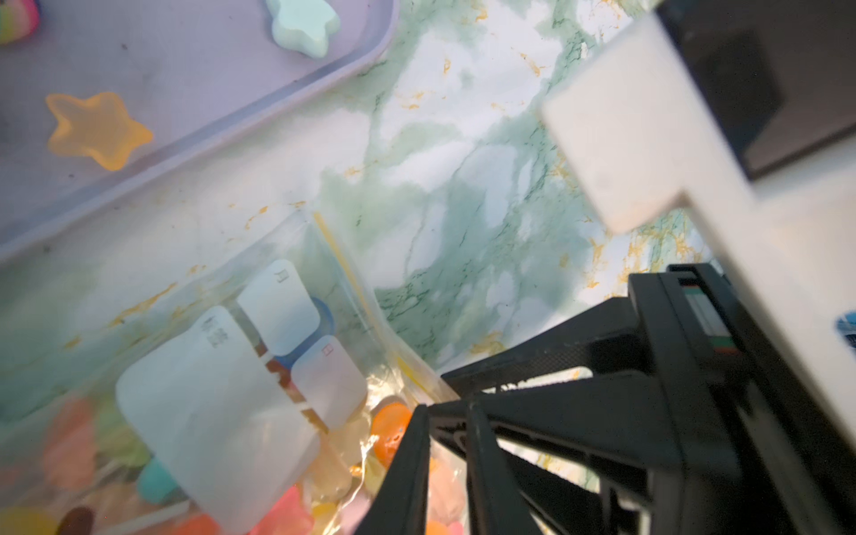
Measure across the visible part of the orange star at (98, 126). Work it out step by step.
Real span ≈ 1.9 cm
Opposite edges: (98, 94), (100, 164)
Span in pixels = √((100 - 98)² + (164 - 94)²) = 70 px
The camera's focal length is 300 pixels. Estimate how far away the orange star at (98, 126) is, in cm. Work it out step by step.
Distance = focal length · real span / span in pixels = 300 · 1.9 / 70 = 8.1 cm
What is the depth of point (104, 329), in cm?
9.1
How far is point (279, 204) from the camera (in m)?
0.114
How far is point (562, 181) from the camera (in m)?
0.189
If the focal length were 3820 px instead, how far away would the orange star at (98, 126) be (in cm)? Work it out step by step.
Distance = focal length · real span / span in pixels = 3820 · 1.9 / 70 = 103.7 cm
